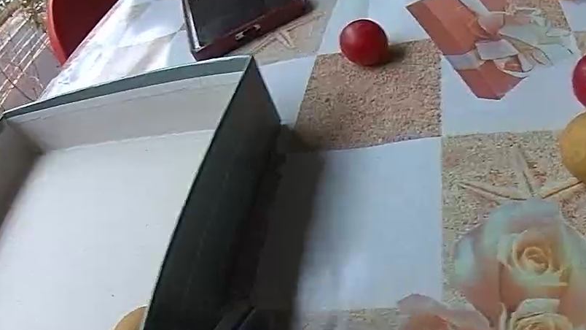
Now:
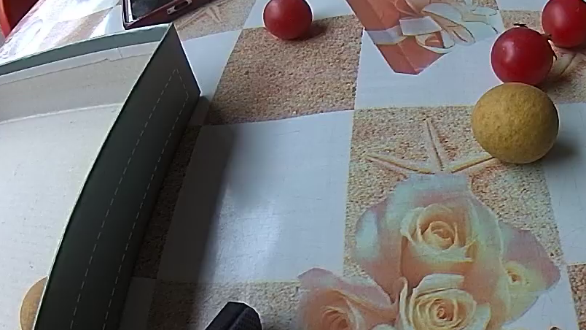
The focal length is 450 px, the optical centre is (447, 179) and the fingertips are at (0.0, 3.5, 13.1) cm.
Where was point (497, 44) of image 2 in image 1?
[578, 68]
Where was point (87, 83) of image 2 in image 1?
[165, 112]
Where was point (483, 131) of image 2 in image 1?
[574, 157]
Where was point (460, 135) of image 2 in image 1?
[547, 160]
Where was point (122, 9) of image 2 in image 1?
[187, 34]
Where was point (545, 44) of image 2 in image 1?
out of view
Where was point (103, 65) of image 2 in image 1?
[183, 94]
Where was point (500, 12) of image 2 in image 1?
[573, 33]
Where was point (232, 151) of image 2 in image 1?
[320, 179]
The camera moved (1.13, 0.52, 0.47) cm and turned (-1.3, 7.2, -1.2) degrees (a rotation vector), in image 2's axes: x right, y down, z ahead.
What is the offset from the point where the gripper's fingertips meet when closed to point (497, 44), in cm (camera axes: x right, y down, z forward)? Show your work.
In image 1: (578, 68)
Lens distortion: too large to triangulate
Estimated depth ~ 16.2 cm
Right of the camera ~ 1.9 cm
Down from the camera ~ -5.0 cm
Offset = (right, down, depth) - fingertips = (1.9, -5.0, 16.2) - (0.0, 3.5, 13.1) = (1.9, -8.5, 3.1) cm
If I closed now, would that point be between the fingertips? no
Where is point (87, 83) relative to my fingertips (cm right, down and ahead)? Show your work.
In image 1: (165, 112)
Lens distortion: too large to triangulate
Estimated depth ~ 15.5 cm
Right of the camera ~ -16.6 cm
Down from the camera ~ -4.4 cm
Offset = (right, down, depth) - fingertips = (-16.6, -4.4, 15.5) - (0.0, 3.5, 13.1) = (-16.6, -7.9, 2.4) cm
If I closed now, would that point be between the fingertips? no
